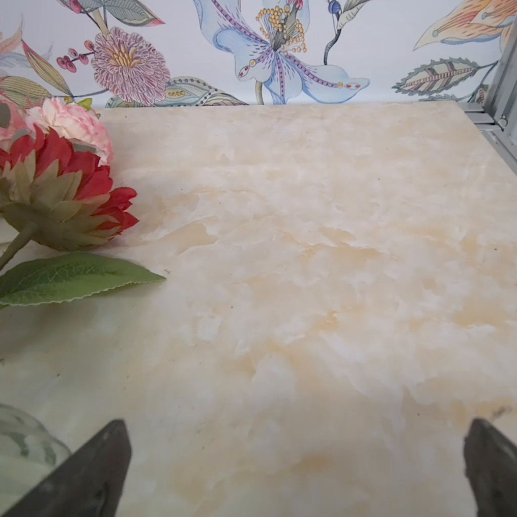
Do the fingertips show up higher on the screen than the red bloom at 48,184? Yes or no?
No
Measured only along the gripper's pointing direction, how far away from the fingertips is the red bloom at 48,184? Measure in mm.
130
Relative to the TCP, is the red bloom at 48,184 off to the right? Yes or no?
No
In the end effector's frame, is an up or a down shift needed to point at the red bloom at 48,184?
up
